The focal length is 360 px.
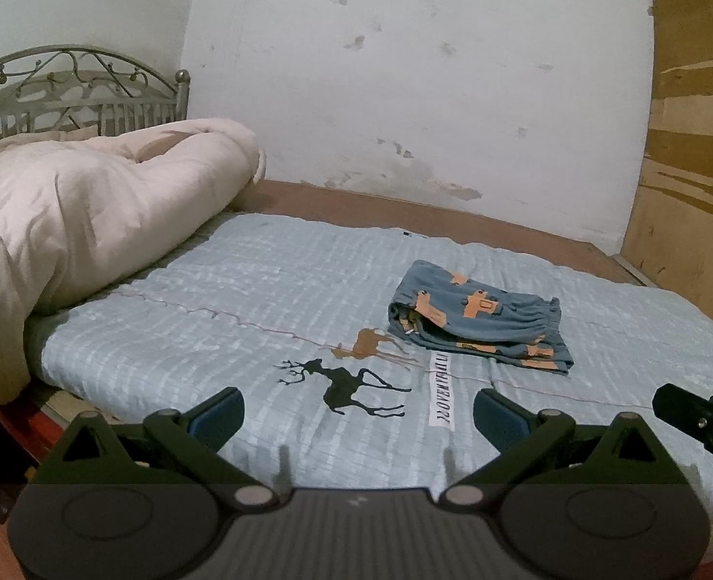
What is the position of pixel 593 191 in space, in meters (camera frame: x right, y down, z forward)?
(1.079, -0.460, 1.340)

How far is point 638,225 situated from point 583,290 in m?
1.078

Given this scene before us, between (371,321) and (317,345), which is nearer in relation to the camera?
(317,345)

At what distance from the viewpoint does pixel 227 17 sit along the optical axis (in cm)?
139.6

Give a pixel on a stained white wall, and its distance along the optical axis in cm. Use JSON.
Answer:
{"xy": [404, 90], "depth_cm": 139.8}

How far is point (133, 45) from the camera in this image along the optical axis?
3.771 feet

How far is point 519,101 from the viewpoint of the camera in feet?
4.236

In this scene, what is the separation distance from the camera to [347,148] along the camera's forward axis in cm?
155.8

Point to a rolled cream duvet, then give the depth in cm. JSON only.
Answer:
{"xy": [89, 211], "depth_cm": 37.7}

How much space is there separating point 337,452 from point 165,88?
1976mm

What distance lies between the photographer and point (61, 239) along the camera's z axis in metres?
0.305

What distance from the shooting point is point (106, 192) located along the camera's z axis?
0.412m

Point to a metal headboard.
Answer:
(75, 90)

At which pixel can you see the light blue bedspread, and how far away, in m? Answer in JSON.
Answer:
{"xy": [220, 298], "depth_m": 0.447}

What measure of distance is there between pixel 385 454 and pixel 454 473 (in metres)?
0.050

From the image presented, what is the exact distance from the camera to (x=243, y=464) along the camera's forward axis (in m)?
0.231

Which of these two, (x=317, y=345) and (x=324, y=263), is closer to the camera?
(x=317, y=345)

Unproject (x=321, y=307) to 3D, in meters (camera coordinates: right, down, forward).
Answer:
(-0.043, 0.022, 0.448)

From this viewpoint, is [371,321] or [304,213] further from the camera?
[304,213]

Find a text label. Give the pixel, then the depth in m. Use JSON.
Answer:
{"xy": [441, 390], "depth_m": 0.307}

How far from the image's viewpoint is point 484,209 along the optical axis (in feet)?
4.964

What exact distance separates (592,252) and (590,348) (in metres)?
1.072
